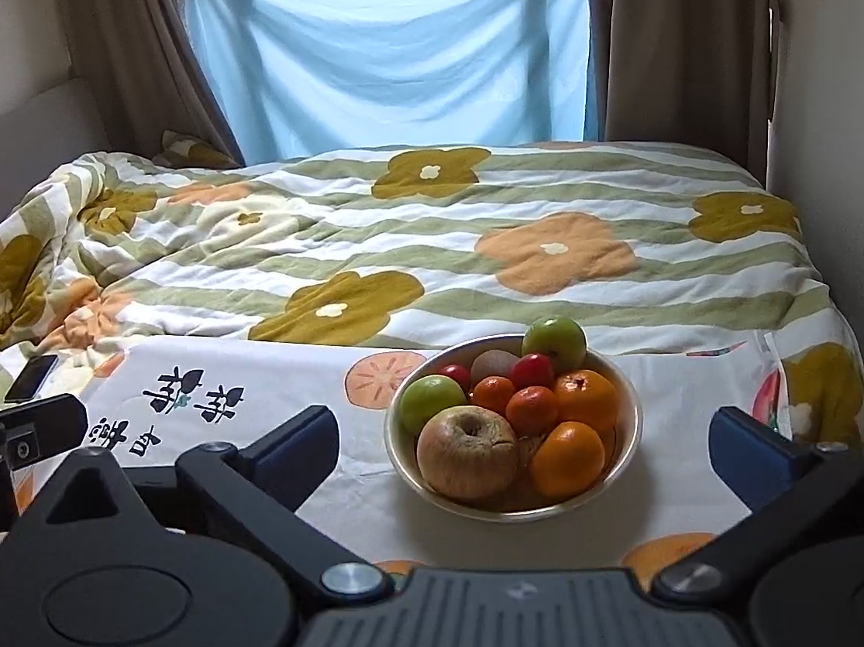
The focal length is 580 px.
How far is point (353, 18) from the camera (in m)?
1.592
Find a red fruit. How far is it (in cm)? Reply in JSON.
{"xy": [535, 370], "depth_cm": 43.8}
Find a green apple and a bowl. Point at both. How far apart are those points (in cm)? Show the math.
Green apple: at (556, 338), depth ~ 46.3 cm
Bowl: at (401, 446), depth ~ 42.2 cm
Offset in the image plane ~ 14.4 cm
Depth offset = 46.3 - 42.2 = 4.1 cm
Straight-line distance = sqrt(offset in the image plane**2 + depth offset**2) = sqrt(14.4**2 + 4.1**2) = 15.0 cm
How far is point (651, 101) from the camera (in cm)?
153.8
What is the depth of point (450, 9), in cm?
158.2
